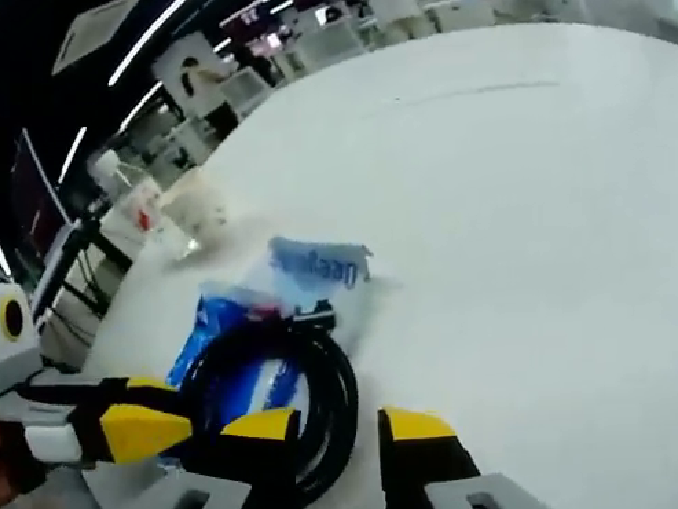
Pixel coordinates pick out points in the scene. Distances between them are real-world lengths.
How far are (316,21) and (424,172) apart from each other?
10.730ft

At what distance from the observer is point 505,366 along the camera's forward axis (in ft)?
0.386

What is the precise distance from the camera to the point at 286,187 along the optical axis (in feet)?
1.105

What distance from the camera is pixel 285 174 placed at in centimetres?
36.8

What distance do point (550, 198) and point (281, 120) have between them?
563mm

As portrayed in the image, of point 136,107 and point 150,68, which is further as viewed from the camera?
point 136,107

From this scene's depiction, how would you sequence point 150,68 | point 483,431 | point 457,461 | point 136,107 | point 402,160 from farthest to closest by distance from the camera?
point 136,107
point 150,68
point 402,160
point 483,431
point 457,461

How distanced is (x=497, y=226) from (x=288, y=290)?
15.0 centimetres

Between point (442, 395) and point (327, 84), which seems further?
point (327, 84)

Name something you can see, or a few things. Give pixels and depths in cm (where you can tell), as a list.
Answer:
- packet (220, 326): 17.5 cm
- cable (325, 383)
- cup (201, 211): 28.8 cm

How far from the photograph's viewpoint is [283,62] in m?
2.702

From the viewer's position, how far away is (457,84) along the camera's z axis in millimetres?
347

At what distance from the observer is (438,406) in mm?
121

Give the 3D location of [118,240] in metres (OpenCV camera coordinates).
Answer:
(-0.562, -0.047, 0.593)

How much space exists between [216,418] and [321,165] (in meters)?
0.286

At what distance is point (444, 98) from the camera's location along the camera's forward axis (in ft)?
1.075

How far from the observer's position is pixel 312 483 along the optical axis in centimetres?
9.7

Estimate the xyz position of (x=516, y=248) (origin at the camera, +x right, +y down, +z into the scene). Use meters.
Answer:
(0.109, -0.005, 0.155)
